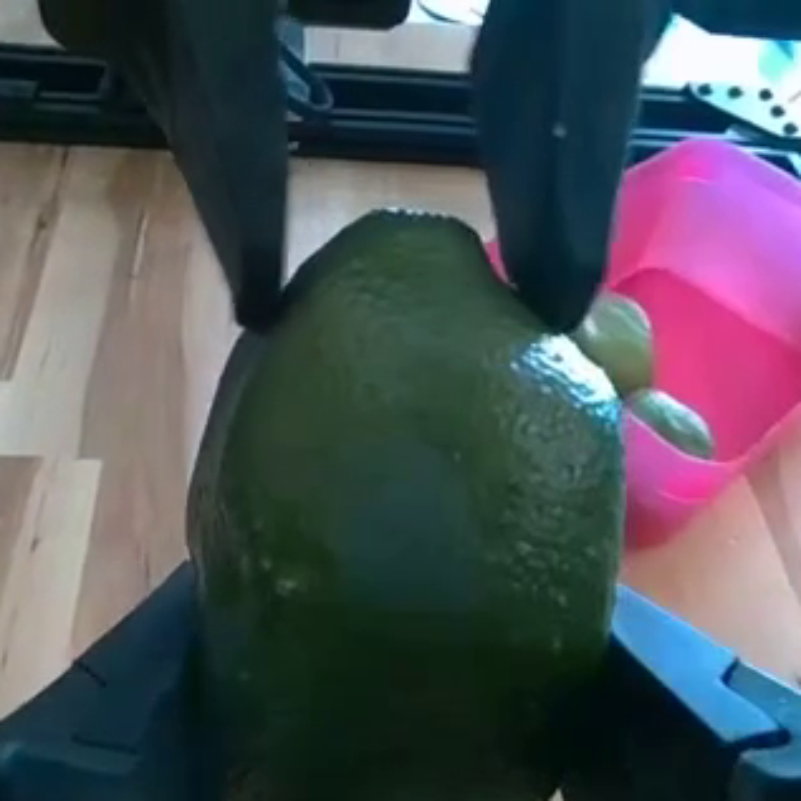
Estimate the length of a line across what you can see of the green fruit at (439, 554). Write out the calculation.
True size ≈ 4.2 cm
Edges: (193, 554), (620, 554)
Size in pixels = 620 − 193 = 427 px
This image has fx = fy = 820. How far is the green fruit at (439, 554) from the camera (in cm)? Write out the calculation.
Distance = focal length × true size ÷ size in pixels = 820 × 4.2 ÷ 427 = 8.1 cm
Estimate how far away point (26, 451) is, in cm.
32.3
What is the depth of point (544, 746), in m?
0.08
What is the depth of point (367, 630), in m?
0.07
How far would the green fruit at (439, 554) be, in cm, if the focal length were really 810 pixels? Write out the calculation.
Distance = focal length × true size ÷ size in pixels = 810 × 4.2 ÷ 427 = 8.0 cm
